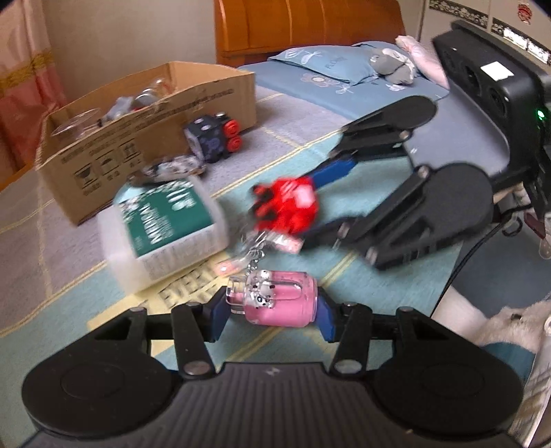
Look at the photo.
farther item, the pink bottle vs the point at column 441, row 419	The pink bottle
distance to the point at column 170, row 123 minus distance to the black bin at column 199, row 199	Not found
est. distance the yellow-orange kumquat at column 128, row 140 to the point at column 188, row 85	Not in view
